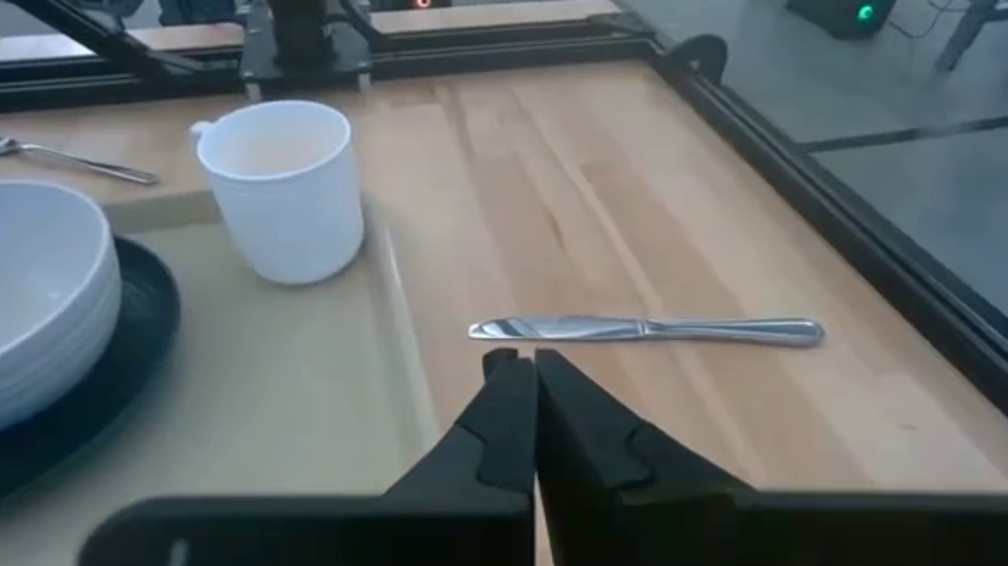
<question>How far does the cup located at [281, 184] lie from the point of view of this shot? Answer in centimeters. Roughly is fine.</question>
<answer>Maybe 30 centimeters.</answer>
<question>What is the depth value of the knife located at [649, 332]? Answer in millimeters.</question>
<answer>The camera is 350 millimeters from the knife located at [649, 332].</answer>
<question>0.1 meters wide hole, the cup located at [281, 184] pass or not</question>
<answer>Yes.</answer>
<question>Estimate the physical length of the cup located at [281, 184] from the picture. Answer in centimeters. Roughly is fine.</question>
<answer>I'd guess 12 centimeters.</answer>
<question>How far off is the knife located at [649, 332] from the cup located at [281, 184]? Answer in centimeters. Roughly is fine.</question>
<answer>It's about 23 centimeters.</answer>
